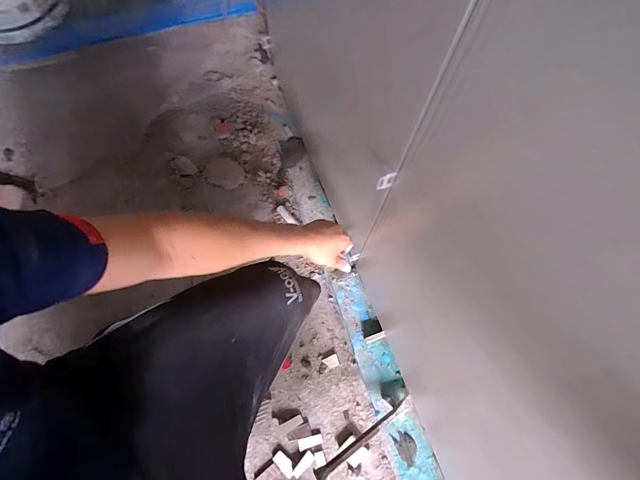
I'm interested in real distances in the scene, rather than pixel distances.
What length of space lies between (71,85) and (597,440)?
4.620 ft

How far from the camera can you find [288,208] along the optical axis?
2.830ft

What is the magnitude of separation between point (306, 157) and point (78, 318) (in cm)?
65.9

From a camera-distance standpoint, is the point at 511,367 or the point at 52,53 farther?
the point at 52,53

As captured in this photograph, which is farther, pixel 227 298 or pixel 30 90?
pixel 30 90

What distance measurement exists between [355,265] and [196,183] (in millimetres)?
468

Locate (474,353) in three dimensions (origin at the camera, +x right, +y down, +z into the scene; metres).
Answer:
(0.316, 0.232, 0.687)

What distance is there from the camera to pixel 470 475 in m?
0.64

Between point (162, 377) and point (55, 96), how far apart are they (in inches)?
35.19

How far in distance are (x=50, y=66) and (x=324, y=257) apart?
957 mm

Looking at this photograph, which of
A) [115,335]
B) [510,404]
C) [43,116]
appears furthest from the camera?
[43,116]

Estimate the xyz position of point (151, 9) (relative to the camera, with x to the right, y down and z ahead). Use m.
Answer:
(-0.489, -0.670, 0.975)

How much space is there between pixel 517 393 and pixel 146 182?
0.98m

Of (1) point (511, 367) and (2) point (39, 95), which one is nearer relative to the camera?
(1) point (511, 367)

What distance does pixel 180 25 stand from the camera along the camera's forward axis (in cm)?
98.3

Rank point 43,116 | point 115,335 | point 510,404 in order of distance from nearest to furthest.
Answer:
1. point 115,335
2. point 510,404
3. point 43,116

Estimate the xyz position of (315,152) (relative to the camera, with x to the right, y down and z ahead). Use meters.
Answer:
(-0.011, -0.227, 0.866)

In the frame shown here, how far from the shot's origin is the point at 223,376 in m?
0.47

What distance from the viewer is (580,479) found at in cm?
54.3

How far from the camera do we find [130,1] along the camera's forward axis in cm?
96.5

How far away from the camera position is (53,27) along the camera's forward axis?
912 millimetres

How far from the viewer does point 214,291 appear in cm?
51.7

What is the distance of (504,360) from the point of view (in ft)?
2.17
